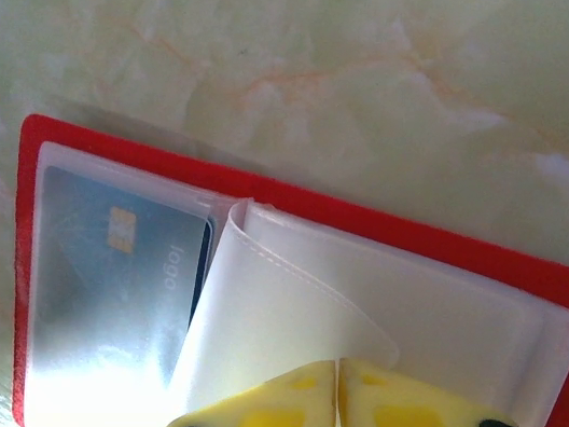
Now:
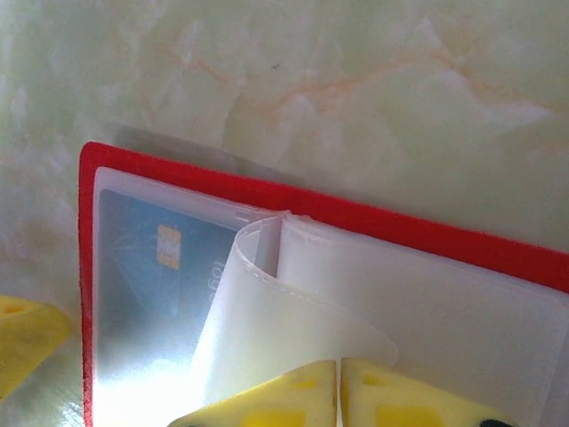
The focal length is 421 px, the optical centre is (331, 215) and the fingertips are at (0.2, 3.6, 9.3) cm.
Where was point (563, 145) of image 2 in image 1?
[515, 150]
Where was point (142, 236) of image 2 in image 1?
[92, 217]
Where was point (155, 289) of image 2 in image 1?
[104, 273]
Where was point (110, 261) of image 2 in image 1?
[53, 242]
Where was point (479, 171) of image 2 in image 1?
[439, 170]
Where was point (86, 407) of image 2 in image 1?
[16, 397]
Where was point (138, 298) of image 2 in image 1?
[84, 282]
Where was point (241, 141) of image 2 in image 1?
[204, 126]
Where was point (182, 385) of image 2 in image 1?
[130, 372]
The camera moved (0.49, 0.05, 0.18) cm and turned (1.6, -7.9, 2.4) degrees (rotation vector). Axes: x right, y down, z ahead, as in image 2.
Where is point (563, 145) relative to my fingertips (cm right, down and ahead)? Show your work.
Match in image 1: (515, 150)
Lens distortion: small
Without the rotation = (515, 150) rotated by (-1.6, 7.9, -2.4) degrees = (585, 148)
Parallax in x = 585 − 563 = 22 px
Pixels from centre = 585 − 331 = 254 px
Depth = (focal length × move right − pixels from centre × move ahead) / parallax = (421 × 0.49 − 254 × 0.18) / 22 = (206.29 − 45.72) / 22 = 160.57 / 22 = 7.3 cm
Right of the camera = (x − centre x) × depth / focal length = (563 − 331) × 7.3 / 421 = 4.0 cm
Down from the camera = (y − centre y) × depth / focal length = (145 − 215) × 7.3 / 421 = -1.2 cm
From the fingertips = (right, down, depth) − fingertips = (4.0, -1.2, 7.3) − (0.2, 3.6, 9.3) = (3.8, -4.8, -2.0) cm
Would the fingertips close on that exact spot? no
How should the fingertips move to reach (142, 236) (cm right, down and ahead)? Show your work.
Match in image 1: (92, 217)
Lens distortion: small, but the parallax is too slight for a reliable depth
Estimated depth ≈ 11.7 cm
Right of the camera = (x − centre x) × depth / focal length = (142 − 331) × 11.7 / 421 = -5.3 cm
Down from the camera = (y − centre y) × depth / focal length = (236 − 215) × 11.7 / 421 = 0.6 cm
From the fingertips = (right, down, depth) − fingertips = (-5.3, 0.6, 11.7) − (0.2, 3.6, 9.3) = (-5.5, -3.0, 2.4) cm
Would the fingertips close on that exact spot? no
